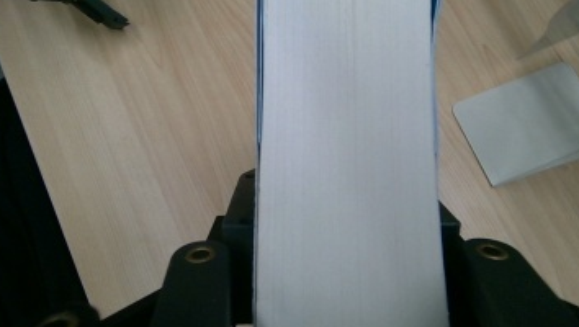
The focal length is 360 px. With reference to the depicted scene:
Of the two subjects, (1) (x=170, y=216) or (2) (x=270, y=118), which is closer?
(2) (x=270, y=118)

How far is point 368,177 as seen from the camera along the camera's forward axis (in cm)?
7.1

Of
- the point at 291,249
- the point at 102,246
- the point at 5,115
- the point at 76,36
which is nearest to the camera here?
the point at 291,249

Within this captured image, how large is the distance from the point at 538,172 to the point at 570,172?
0.032 meters

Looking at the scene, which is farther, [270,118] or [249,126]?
[249,126]

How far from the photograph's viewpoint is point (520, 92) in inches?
13.21

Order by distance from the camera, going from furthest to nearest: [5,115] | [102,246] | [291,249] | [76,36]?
1. [5,115]
2. [76,36]
3. [102,246]
4. [291,249]

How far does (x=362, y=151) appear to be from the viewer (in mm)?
72

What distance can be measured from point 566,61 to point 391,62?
14.99 inches

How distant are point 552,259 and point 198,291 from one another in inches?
13.67

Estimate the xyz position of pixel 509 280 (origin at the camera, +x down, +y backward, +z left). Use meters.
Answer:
(0.021, -0.061, -0.039)

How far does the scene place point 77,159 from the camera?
30.0 cm

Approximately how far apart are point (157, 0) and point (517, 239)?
15.47 inches

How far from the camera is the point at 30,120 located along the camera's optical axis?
0.305m

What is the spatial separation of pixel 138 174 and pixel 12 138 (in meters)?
0.164

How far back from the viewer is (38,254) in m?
0.322

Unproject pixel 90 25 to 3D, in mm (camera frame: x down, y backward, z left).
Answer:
(-127, -329, 183)

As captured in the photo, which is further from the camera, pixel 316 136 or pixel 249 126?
pixel 249 126

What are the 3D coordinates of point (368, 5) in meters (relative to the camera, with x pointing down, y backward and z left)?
(-0.034, -0.077, -0.017)

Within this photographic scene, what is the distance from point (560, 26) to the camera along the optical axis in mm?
285

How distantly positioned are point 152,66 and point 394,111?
0.299m

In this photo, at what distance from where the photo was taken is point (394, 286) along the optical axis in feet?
0.221

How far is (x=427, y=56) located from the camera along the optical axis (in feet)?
0.249
